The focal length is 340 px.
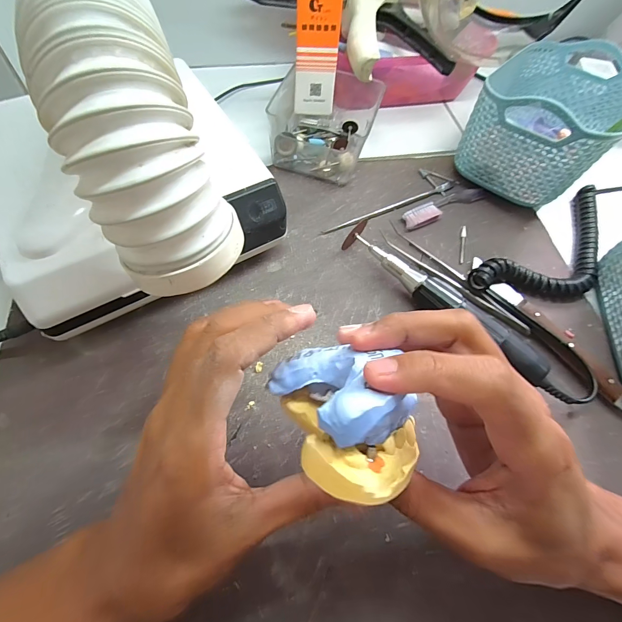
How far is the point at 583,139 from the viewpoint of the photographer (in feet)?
0.91

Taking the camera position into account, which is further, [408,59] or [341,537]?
[408,59]

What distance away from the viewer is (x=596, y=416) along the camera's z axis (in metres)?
0.28

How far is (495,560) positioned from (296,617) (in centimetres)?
12.1

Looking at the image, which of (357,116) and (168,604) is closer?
(168,604)

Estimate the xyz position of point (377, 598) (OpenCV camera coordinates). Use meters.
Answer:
(0.038, 0.167, 0.215)

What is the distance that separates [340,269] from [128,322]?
7.20 inches

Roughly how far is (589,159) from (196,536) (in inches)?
14.88

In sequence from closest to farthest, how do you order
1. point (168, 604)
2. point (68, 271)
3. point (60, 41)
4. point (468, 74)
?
point (60, 41) → point (168, 604) → point (68, 271) → point (468, 74)

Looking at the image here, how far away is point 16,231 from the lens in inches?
8.03

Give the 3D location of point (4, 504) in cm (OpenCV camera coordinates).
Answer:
(-19.0, 11.8, 20.2)

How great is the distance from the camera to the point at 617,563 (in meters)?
0.18

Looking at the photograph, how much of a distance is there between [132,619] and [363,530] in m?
0.13

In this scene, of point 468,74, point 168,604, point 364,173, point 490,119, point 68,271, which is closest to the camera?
point 168,604

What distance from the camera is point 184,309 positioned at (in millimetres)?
270

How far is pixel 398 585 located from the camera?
8.63 inches

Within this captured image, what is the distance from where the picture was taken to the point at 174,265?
0.492 feet

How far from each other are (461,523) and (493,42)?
466mm

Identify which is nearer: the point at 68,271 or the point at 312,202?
the point at 68,271

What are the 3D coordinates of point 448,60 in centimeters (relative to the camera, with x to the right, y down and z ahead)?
(13.4, -24.7, 33.3)

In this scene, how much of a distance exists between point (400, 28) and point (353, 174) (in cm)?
15.7

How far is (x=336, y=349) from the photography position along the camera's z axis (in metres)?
0.17

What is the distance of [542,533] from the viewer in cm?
15.3
